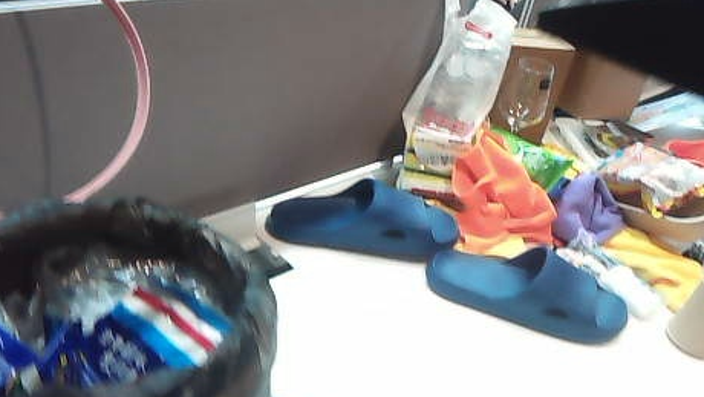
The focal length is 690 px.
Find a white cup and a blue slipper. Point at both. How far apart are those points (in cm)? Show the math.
White cup: pixel (697, 328), depth ~ 94.0 cm
Blue slipper: pixel (534, 290), depth ~ 91.5 cm
Difference in the image plane ~ 22.9 cm
Depth difference = 94.0 - 91.5 = 2.5 cm
Total distance = sqrt(difference in the image plane**2 + depth difference**2) = sqrt(22.9**2 + 2.5**2) = 23.0 cm
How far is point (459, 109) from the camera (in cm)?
110.0
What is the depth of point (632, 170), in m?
1.117
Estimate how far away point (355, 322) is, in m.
0.888
